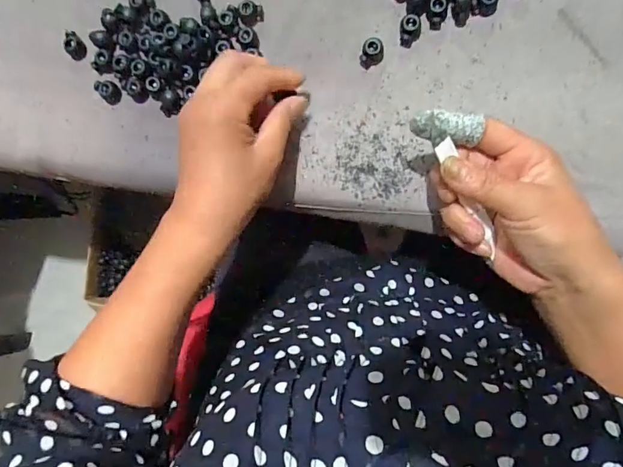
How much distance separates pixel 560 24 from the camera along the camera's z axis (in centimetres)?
32.7

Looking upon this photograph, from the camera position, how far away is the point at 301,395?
22.5 cm

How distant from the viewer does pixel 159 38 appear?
35.0 centimetres

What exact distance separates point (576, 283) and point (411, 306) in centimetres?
12.3

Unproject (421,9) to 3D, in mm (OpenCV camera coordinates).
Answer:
(82, -168, 333)

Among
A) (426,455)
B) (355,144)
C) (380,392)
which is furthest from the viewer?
(355,144)

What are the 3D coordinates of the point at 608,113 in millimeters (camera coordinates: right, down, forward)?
(217, -88, 323)

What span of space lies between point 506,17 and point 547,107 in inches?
2.94

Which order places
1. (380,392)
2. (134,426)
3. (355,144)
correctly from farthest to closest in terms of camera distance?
(355,144) → (134,426) → (380,392)

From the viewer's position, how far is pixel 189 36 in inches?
13.51

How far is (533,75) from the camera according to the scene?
328 millimetres

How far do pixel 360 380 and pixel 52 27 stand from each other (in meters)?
0.378

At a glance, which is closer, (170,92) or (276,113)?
(276,113)

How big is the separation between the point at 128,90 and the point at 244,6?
118 millimetres

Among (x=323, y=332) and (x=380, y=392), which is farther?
(x=323, y=332)

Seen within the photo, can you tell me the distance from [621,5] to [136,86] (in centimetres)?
37.4

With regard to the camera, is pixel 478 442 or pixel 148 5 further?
pixel 148 5

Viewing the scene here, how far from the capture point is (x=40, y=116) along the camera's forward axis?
0.377m

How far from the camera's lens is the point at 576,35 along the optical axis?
1.067 ft

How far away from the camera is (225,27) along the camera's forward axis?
35.0cm

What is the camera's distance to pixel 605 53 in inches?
12.68

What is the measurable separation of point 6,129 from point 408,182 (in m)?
0.341

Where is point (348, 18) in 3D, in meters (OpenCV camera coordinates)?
(0.029, -0.168, 0.346)
